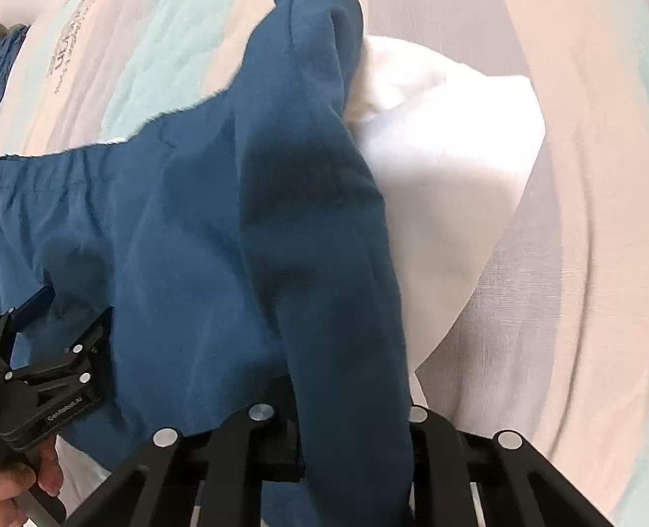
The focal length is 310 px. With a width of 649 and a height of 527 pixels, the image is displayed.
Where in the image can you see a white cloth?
(444, 159)

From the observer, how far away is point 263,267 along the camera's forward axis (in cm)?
8.4

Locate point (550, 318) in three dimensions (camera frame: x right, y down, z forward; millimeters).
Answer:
(115, 27, 130)

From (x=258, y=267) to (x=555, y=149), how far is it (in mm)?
171

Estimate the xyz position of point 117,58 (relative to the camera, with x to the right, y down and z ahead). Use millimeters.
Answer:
(-236, -233, 238)

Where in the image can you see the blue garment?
(323, 262)

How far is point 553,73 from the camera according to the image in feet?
0.51

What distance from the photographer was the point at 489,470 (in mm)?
57

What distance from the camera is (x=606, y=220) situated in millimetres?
123

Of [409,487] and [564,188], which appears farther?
[564,188]

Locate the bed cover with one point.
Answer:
(610,251)

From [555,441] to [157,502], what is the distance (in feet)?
0.62

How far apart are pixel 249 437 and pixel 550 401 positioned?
15.6 cm

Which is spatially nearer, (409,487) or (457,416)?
(409,487)

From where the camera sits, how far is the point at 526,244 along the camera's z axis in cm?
13.6

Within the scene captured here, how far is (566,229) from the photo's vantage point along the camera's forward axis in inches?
5.09

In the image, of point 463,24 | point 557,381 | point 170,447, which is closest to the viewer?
point 170,447

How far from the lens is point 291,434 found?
0.231 ft

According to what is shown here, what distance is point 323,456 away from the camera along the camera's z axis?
0.07 metres

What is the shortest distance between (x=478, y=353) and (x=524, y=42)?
23.5cm
